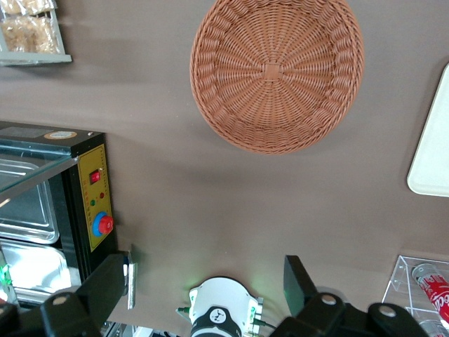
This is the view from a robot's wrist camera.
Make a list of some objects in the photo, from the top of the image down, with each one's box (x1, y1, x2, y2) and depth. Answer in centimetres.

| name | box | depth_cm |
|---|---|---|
| round wicker basket | [190, 0, 364, 154] | 50.5 |
| clear plastic food package | [1, 16, 61, 53] | 50.3 |
| white rectangular tray | [408, 65, 449, 197] | 53.8 |
| black yellow oven | [0, 122, 117, 303] | 57.3 |
| metal tray | [0, 155, 59, 244] | 61.6 |
| metal tray | [0, 239, 72, 303] | 67.4 |
| clear acrylic bin | [382, 256, 449, 330] | 65.5 |
| red soda bottle | [412, 263, 449, 322] | 58.2 |

